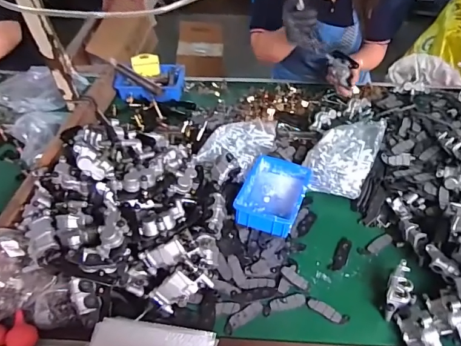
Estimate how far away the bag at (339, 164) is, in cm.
101.4
